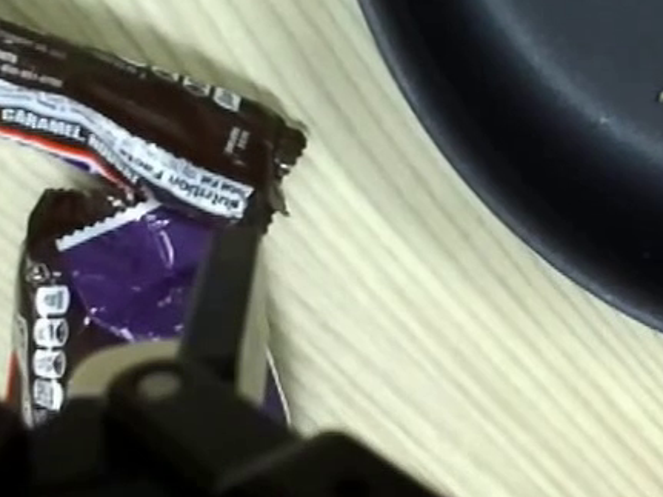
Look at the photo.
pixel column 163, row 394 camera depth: 4 in
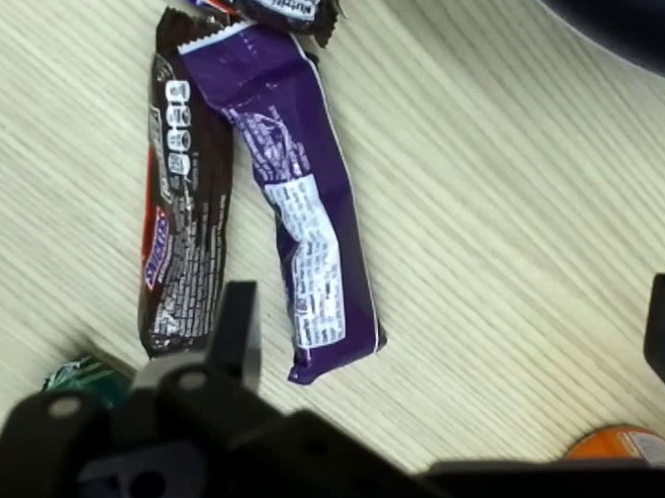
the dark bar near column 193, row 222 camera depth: 10 in
